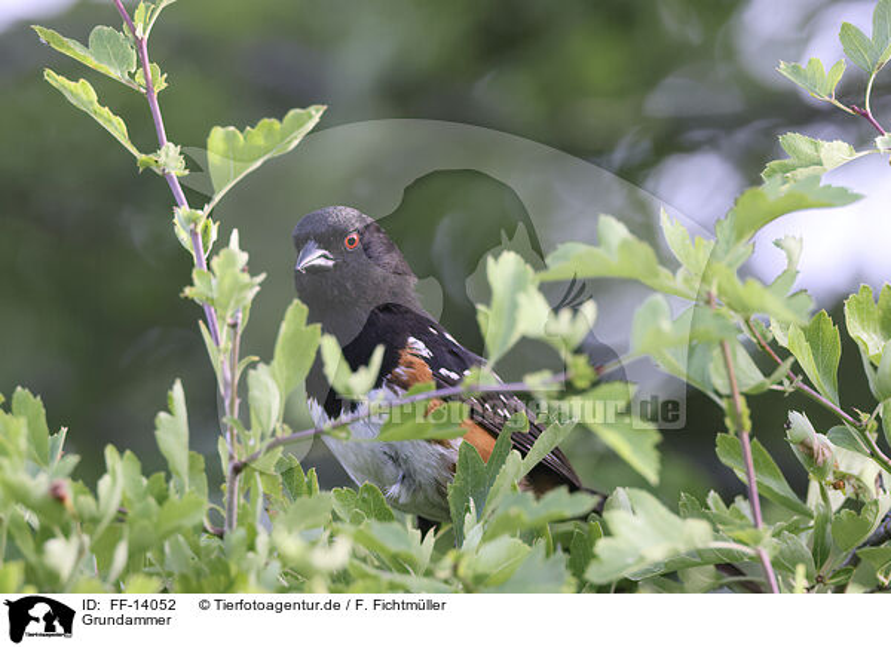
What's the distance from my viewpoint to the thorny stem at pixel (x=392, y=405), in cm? The depth is 47.6 centimeters.
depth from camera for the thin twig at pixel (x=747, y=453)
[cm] Roughly 47.6 centimeters from the viewpoint.
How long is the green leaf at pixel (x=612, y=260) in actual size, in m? around 0.051 meters
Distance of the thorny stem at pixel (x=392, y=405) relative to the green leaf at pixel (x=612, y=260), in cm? ~9.5 centimeters
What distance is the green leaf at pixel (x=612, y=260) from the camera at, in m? It's 0.452 meters away.
